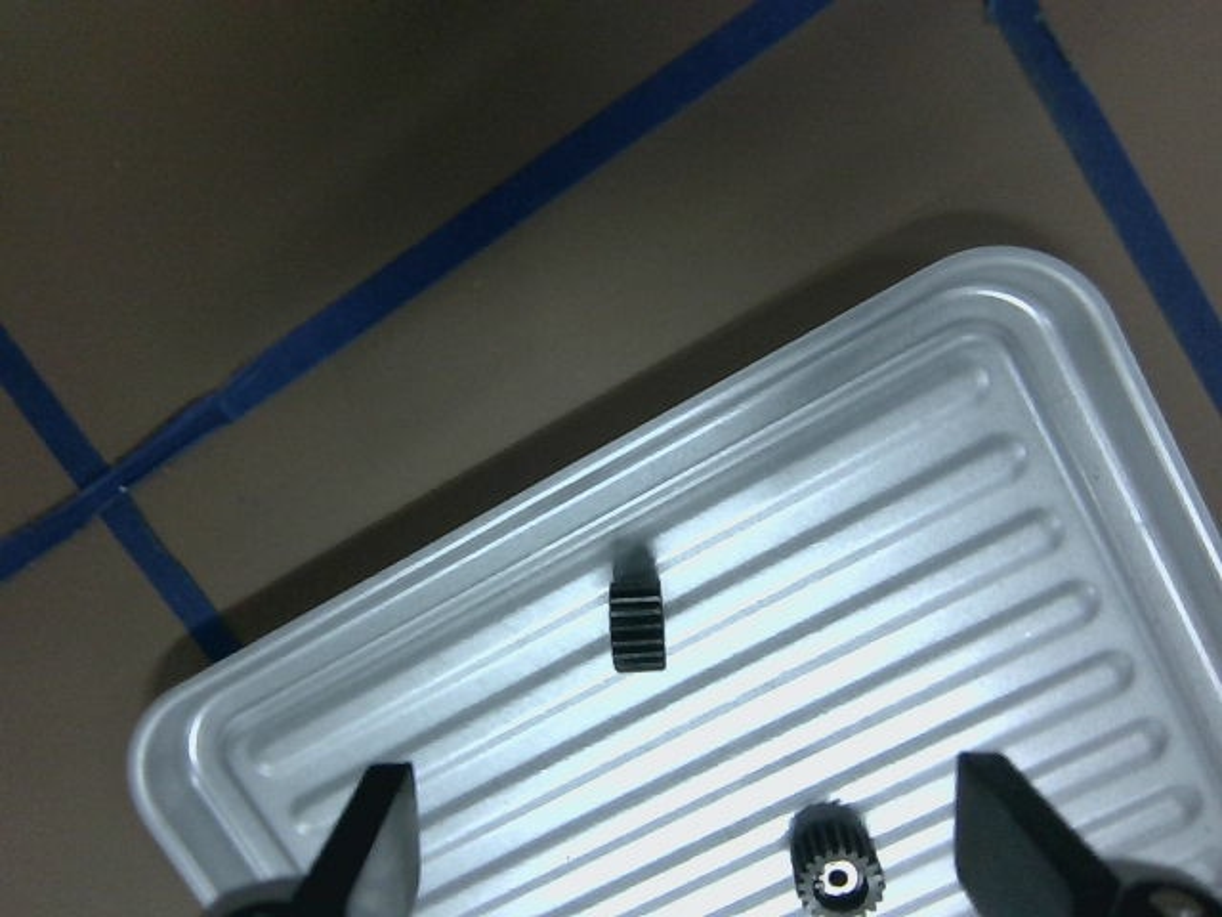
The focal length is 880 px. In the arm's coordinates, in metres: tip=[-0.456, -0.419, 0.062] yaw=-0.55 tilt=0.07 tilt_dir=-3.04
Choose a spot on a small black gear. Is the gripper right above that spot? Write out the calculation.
Small black gear: at (837, 870)
Going straight down, the gripper lands at: (678, 664)
Gap right in the image ≈ 0.038 m
Gap up in the image ≈ -0.051 m
Image right, in the arm's axes = (cos(yaw), sin(yaw)) = (cos(-0.55), sin(-0.55)) = (0.853, -0.523)
Image up, in the arm's axes = (-sin(yaw), cos(yaw)) = (0.523, 0.853)
Move = gap right × image right + gap up × image up = 0.038 × (0.853, -0.523) + (-0.051) × (0.523, 0.853) = (0.006, -0.063) m
Target = tip + move = (-0.456, -0.419) + (0.006, -0.063) = (-0.450, -0.482) m
Distance to move = √(0.006² + (-0.063)²) = 0.063 m
Lined up (within 0.02 m)? 0.063 ≥ 0.02, so no
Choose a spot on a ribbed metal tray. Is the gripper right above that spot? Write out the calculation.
Ribbed metal tray: at (930, 535)
Going straight down, the gripper lands at: (678, 664)
Gap right in the image ≈ 0.060 m
Gap up in the image ≈ 0.032 m
Image right, in the arm's axes = (cos(yaw), sin(yaw)) = (cos(-0.55), sin(-0.55)) = (0.853, -0.523)
Image up, in the arm's axes = (-sin(yaw), cos(yaw)) = (0.523, 0.853)
Move = gap right × image right + gap up × image up = 0.060 × (0.853, -0.523) + 0.032 × (0.523, 0.853) = (0.068, -0.004) m
Target = tip + move = (-0.456, -0.419) + (0.068, -0.004) = (-0.388, -0.423) m
Distance to move = √(0.068² + (-0.004)²) = 0.068 m
Lined up (within 0.02 m)? 0.068 ≥ 0.02, so no
